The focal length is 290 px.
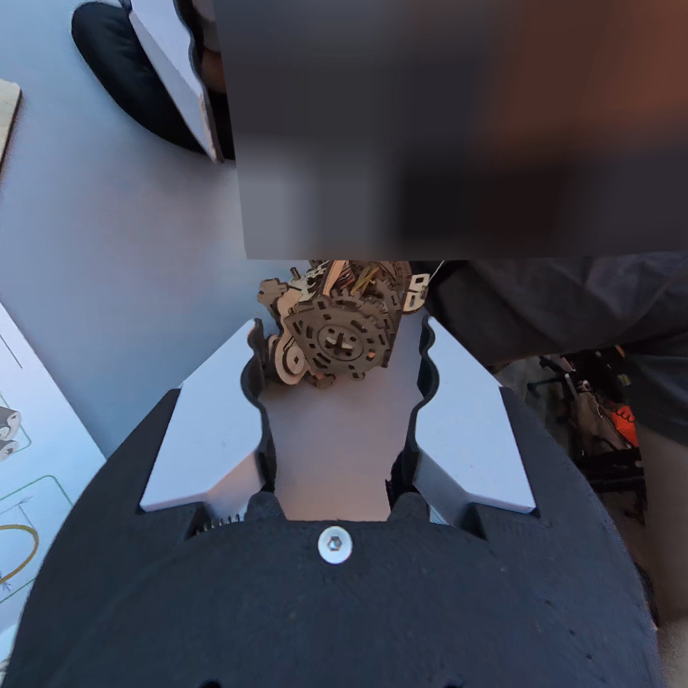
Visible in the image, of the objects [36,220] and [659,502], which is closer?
[36,220]

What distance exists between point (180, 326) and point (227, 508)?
0.114 meters

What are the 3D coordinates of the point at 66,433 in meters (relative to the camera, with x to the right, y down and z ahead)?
(-0.099, 0.032, 0.103)

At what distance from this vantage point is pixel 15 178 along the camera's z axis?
0.136m

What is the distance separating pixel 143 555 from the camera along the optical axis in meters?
0.052

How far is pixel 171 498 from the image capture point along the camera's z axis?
6.1 cm

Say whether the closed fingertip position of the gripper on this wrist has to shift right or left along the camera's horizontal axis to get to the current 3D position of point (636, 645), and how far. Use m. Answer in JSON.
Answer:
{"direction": "right", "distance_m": 0.044}

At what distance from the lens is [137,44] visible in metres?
0.206

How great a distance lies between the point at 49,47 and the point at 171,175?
0.336 feet

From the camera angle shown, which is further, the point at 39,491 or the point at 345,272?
the point at 345,272

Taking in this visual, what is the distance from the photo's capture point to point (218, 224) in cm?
20.0

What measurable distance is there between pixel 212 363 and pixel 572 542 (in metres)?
0.104

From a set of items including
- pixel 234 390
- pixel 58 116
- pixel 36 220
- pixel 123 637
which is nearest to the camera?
pixel 123 637

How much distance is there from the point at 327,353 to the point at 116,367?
94 mm

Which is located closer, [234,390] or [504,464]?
[504,464]

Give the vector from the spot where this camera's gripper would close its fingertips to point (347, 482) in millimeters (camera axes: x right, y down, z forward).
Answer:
(3, 95, 16)

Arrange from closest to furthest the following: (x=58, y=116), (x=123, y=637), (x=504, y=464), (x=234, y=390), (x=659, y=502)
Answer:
(x=123, y=637) → (x=504, y=464) → (x=234, y=390) → (x=58, y=116) → (x=659, y=502)

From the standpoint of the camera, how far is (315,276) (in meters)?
0.154

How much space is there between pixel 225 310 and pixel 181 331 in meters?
0.029

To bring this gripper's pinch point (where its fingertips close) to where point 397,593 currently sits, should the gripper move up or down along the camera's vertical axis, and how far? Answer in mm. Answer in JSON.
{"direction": "down", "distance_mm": 53}

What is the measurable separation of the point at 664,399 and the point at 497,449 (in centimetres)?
30.8

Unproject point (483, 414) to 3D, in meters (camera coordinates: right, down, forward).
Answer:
(0.038, 0.020, 0.080)

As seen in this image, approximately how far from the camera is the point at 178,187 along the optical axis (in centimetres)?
19.4

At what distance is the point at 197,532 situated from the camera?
5.8 centimetres

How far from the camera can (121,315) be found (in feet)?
0.448

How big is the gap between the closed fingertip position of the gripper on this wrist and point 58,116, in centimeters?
19.9

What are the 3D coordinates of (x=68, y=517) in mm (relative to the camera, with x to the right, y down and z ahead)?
(-55, 35, 58)
